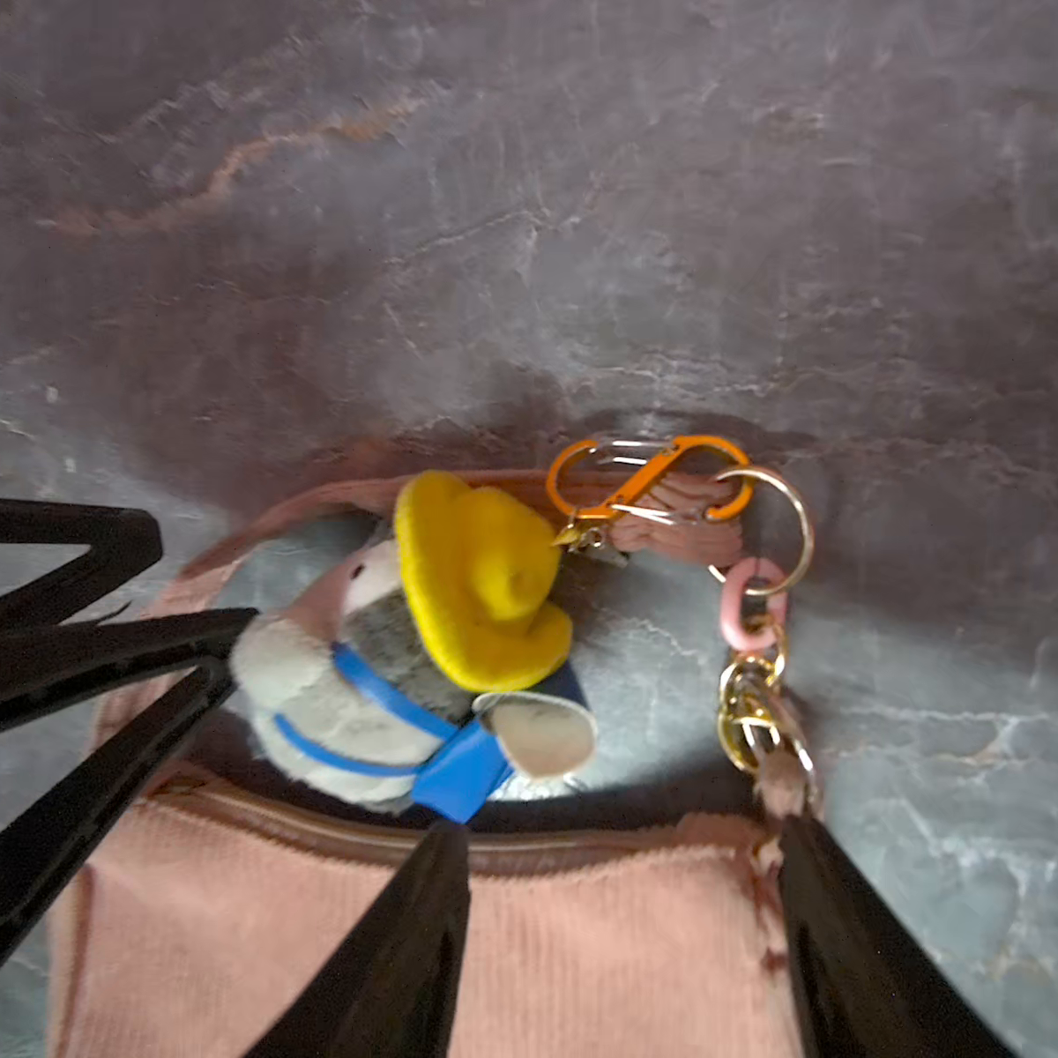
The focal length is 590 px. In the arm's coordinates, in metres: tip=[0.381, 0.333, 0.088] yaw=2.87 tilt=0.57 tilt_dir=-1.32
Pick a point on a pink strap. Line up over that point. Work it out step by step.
Pink strap: pixel (747, 641)
Where the gripper would land: (700, 720)
Gap right in the image ≈ 0.013 m
Gap up in the image ≈ 0.022 m
Image right, in the arm's axes = (cos(yaw), sin(yaw)) = (cos(2.87), sin(2.87)) = (-0.963, 0.268)
Image up, in the arm's axes = (-sin(yaw), cos(yaw)) = (-0.268, -0.963)
Move = gap right · image right + gap up · image up = 0.013 · (-0.963, 0.268) + 0.022 · (-0.268, -0.963) = (-0.018, -0.018) m
New position = tip + move = (0.381, 0.333) + (-0.018, -0.018) = (0.363, 0.315) m
Distance to move = √((-0.018)² + (-0.018)²) = 0.025 m
Lined up to begin with (within 0.02 m)? 0.025 ≥ 0.02, so no
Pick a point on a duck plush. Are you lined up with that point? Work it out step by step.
Duck plush: pixel (412, 689)
Where the gripper would land: (700, 720)
Gap right in the image ≈ -0.056 m
Gap up in the image ≈ 0.015 m
Image right, in the arm's axes = (cos(yaw), sin(yaw)) = (cos(2.87), sin(2.87)) = (-0.963, 0.268)
Image up, in the arm's axes = (-sin(yaw), cos(yaw)) = (-0.268, -0.963)
Move = gap right · image right + gap up · image up = -0.056 · (-0.963, 0.268) + 0.015 · (-0.268, -0.963) = (0.050, -0.029) m
New position = tip + move = (0.381, 0.333) + (0.050, -0.029) = (0.431, 0.304) m
Distance to move = √(0.050² + (-0.029)²) = 0.058 m
Lined up (within 0.02 m)? 0.058 ≥ 0.02, so no
